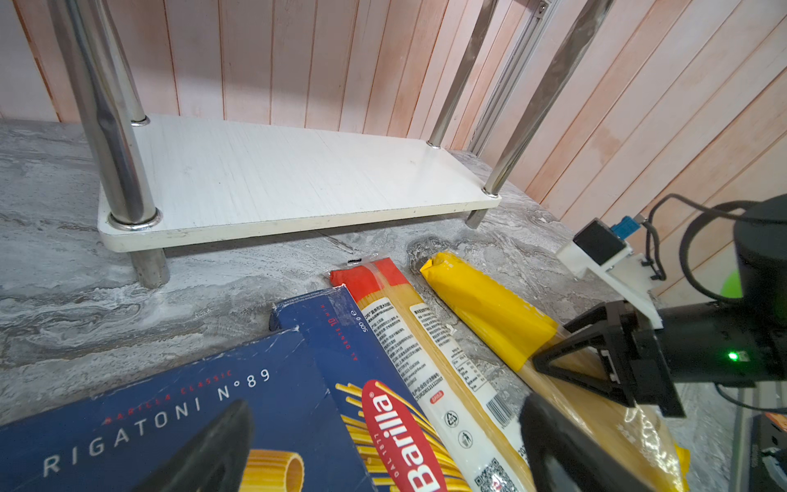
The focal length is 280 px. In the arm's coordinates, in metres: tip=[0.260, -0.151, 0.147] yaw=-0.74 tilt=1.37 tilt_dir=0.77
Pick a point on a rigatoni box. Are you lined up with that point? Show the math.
Rigatoni box: at (170, 408)
Going straight down, the gripper lands at: (344, 477)
Error right in the picture ≈ -0.088 m
Error up in the picture ≈ 0.020 m
Picture right, in the arm's axes = (cos(yaw), sin(yaw)) = (cos(-0.74), sin(-0.74)) = (0.738, -0.674)
Picture up, in the arm's axes = (-sin(yaw), cos(yaw)) = (0.674, 0.738)
Move = error right × picture right + error up × picture up = -0.088 × (0.738, -0.674) + 0.020 × (0.674, 0.738) = (-0.051, 0.074) m
Goal = tip + move = (0.260, -0.151) + (-0.051, 0.074) = (0.209, -0.077) m
Length of the move = √((-0.051)² + 0.074²) = 0.090 m
Lined up (within 0.02 m)? 0.090 ≥ 0.02, so no
